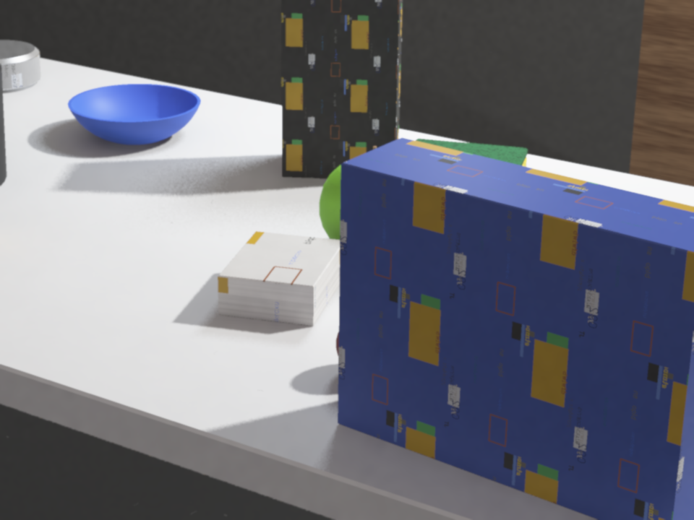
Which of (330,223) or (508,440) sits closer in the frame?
(508,440)

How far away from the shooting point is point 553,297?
79.2cm

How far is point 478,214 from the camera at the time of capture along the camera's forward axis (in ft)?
2.638

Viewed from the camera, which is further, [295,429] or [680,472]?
[295,429]

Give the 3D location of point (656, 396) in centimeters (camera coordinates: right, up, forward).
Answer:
(15.6, -6.9, 77.3)

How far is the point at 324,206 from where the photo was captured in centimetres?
112.8

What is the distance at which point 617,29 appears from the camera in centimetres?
460.2

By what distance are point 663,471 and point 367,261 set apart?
200 millimetres

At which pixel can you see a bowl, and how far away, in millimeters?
(134, 108), 1454 millimeters

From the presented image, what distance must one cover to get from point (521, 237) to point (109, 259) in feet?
1.450

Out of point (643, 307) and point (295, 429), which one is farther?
point (295, 429)

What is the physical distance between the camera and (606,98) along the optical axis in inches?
154.54

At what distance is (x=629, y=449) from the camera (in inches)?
31.20

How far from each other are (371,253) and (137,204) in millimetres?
438

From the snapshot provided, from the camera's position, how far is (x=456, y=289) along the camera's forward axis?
828 mm

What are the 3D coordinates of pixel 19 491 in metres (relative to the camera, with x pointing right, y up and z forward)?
(-0.456, -0.322, 2.123)

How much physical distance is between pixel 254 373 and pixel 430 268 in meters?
0.187

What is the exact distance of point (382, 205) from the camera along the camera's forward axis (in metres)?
0.841
